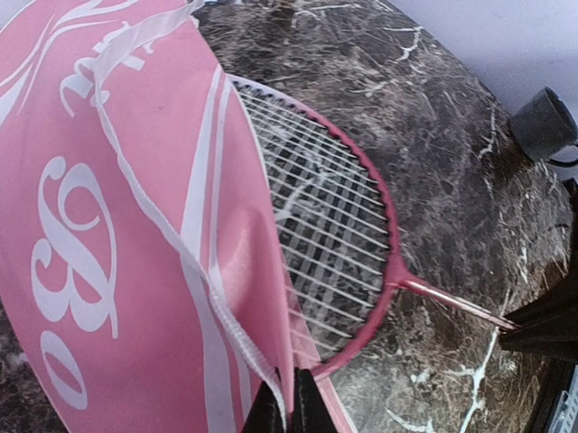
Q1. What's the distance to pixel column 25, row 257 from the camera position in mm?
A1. 134mm.

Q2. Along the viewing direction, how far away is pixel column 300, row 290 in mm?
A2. 194mm.

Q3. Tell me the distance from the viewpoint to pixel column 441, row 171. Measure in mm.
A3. 277mm.

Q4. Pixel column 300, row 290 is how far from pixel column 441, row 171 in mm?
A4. 191mm.

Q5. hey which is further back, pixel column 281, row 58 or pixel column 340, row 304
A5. Pixel column 281, row 58.

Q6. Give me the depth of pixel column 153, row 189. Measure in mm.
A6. 151mm.

